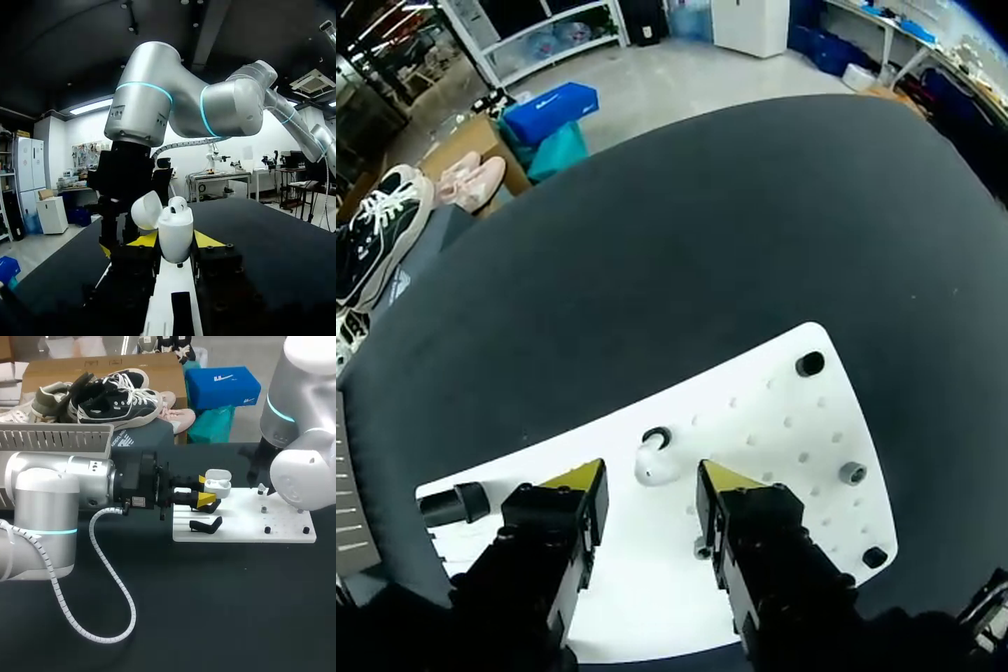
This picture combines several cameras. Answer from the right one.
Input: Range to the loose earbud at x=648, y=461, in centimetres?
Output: 10.2 centimetres
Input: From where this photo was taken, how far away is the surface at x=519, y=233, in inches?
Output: 7.4 inches
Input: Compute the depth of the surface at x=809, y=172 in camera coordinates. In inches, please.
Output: 6.9 inches
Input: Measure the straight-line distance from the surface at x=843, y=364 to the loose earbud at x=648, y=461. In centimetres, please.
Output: 11.4 centimetres
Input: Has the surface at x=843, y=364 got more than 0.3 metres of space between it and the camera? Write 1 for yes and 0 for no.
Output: 0
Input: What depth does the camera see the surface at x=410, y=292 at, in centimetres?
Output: 19.3 centimetres
